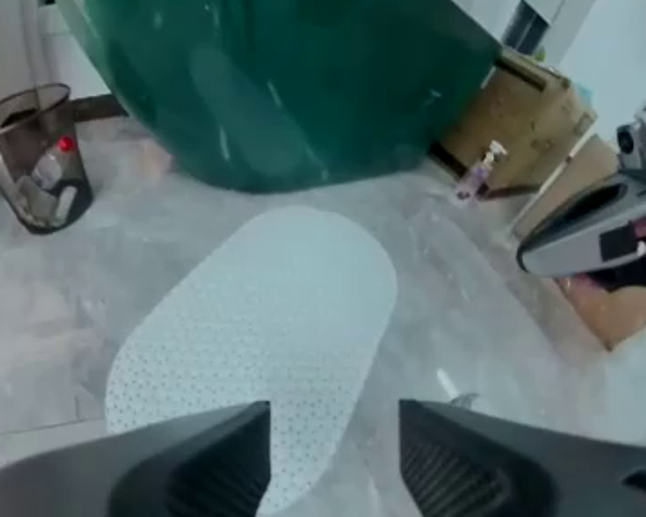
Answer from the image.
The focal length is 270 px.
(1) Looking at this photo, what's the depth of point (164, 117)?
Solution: 44.1 centimeters
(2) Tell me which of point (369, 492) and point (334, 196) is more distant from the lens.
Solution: point (334, 196)
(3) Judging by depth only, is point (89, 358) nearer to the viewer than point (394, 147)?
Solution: yes
